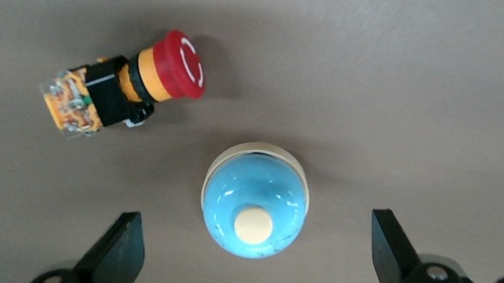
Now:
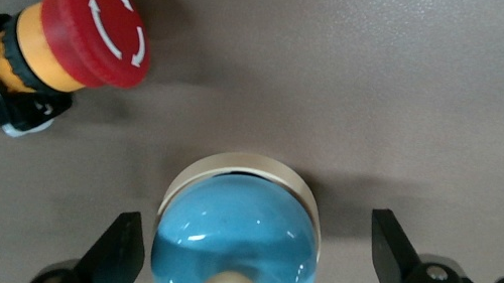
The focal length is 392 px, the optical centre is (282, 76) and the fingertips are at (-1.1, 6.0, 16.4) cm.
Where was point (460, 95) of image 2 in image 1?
[395, 106]
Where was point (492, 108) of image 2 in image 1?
[416, 115]
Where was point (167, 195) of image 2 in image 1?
[212, 167]
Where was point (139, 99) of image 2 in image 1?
[194, 107]
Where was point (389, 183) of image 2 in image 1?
[351, 163]
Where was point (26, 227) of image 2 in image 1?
[117, 188]
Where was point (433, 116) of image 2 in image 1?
[379, 119]
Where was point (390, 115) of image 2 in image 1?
[351, 118]
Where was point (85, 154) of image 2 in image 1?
[158, 143]
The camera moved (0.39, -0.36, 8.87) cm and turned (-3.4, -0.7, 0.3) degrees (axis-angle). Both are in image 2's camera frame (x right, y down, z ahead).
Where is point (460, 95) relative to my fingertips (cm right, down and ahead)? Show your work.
Same point in image 1: (395, 106)
Lens distortion: small
Without the rotation = (395, 106) rotated by (3.4, 0.7, -0.3) degrees = (400, 82)
Disparity in x = 400 - 460 = -60 px
Pixels from centre = 400 - 282 = 118 px
Depth = (focal length * move right - pixels from centre * move ahead) / disparity = (392 * 0.39 - 118 * 8.87) / (-60) = (152.88 - 1046.66) / (-60) = -893.78 / (-60) = 14.9 cm
Right of the camera = (x - centre x) * depth / focal length = (460 - 282) * 14.9 / 392 = 6.8 cm
Down from the camera = (y - centre y) * depth / focal length = (95 - 76) * 14.9 / 392 = 0.7 cm
From the fingertips = (right, down, depth) - fingertips = (6.8, 0.7, 14.9) - (-1.1, 6.0, 16.4) = (7.9, -5.3, -1.5) cm
Between the fingers? no
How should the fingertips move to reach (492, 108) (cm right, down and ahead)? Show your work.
Same point in image 1: (416, 115)
Lens distortion: small
Without the rotation = (416, 115) rotated by (3.4, 0.7, -0.3) degrees = (421, 91)
Disparity in x = 421 - 492 = -71 px
Pixels from centre = 421 - 282 = 139 px
Depth = (focal length * move right - pixels from centre * move ahead) / disparity = (392 * 0.39 - 139 * 8.87) / (-71) = (152.88 - 1232.93) / (-71) = -1080.05 / (-71) = 15.2 cm
Right of the camera = (x - centre x) * depth / focal length = (492 - 282) * 15.2 / 392 = 8.1 cm
Down from the camera = (y - centre y) * depth / focal length = (108 - 76) * 15.2 / 392 = 1.2 cm
From the fingertips = (right, down, depth) - fingertips = (8.1, 1.2, 15.2) - (-1.1, 6.0, 16.4) = (9.2, -4.8, -1.2) cm
Between the fingers? no
